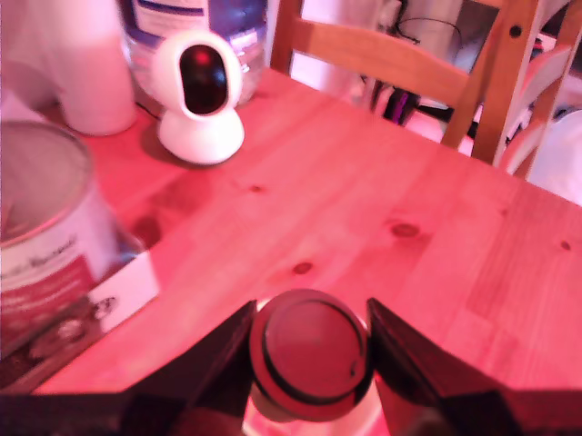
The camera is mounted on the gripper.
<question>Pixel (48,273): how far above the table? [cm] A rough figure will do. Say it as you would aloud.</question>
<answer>Nine centimetres</answer>
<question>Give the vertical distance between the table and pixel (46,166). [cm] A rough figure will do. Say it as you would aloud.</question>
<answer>Twelve centimetres</answer>
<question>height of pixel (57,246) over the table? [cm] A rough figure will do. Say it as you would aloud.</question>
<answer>Ten centimetres</answer>
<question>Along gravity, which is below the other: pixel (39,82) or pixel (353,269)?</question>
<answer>Pixel (353,269)</answer>
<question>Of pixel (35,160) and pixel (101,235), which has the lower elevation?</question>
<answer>Pixel (101,235)</answer>
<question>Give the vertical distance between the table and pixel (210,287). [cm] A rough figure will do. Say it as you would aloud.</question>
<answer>Zero centimetres</answer>
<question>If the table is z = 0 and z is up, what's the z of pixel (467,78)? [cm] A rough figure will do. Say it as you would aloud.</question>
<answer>Two centimetres</answer>
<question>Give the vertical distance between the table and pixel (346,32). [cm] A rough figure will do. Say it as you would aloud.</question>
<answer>Two centimetres</answer>
